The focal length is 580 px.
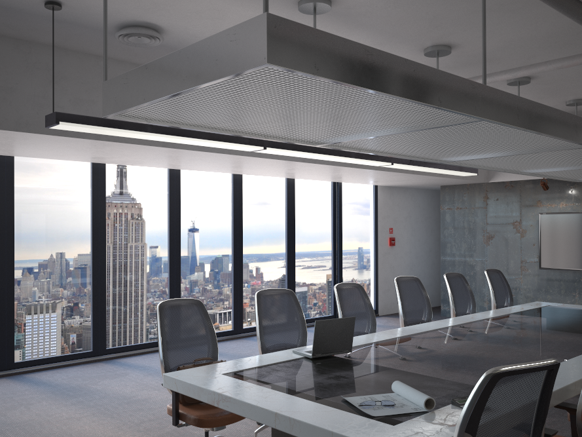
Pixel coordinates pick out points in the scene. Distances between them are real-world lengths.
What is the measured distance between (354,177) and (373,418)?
6.99 metres

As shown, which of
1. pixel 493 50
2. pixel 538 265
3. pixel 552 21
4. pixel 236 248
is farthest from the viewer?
pixel 538 265

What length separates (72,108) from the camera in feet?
17.6

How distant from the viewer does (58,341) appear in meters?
7.16

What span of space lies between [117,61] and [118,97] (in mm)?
2904

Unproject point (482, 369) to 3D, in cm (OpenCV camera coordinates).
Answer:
(127, 100, 386)

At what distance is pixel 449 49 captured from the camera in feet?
17.5

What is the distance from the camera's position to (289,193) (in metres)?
9.89

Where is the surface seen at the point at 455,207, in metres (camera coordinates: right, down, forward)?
(3.14, -0.21, 11.14)

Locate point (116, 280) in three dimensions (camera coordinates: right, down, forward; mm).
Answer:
(-2327, 822, 7709)

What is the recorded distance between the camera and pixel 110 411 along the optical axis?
17.6ft

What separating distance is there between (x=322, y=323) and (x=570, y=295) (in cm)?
698

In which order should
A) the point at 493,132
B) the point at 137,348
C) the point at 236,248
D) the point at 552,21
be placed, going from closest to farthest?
the point at 493,132
the point at 552,21
the point at 137,348
the point at 236,248

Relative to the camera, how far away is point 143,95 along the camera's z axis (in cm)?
285

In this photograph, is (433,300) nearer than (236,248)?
No

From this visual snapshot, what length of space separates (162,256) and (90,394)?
2.62 meters

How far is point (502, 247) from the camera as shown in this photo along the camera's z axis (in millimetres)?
10448

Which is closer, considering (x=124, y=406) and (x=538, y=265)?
(x=124, y=406)

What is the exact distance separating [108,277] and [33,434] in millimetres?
3067

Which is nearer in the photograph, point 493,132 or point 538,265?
point 493,132

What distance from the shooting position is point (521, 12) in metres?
4.55

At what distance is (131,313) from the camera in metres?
7.84

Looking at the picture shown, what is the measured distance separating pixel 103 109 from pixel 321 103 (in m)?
1.20
